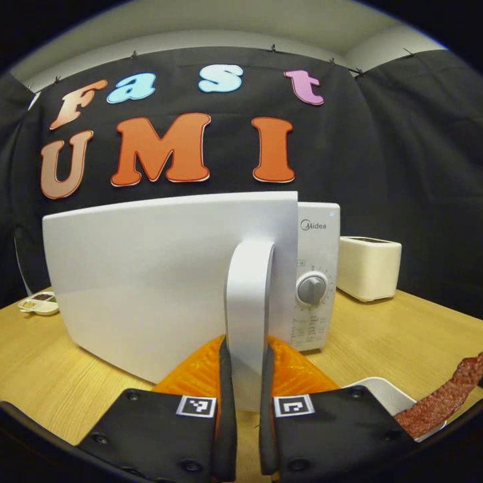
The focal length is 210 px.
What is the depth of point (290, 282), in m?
0.133
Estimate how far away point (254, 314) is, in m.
0.104
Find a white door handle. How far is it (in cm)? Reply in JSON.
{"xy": [248, 315], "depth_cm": 10.5}
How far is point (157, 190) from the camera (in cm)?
68.8
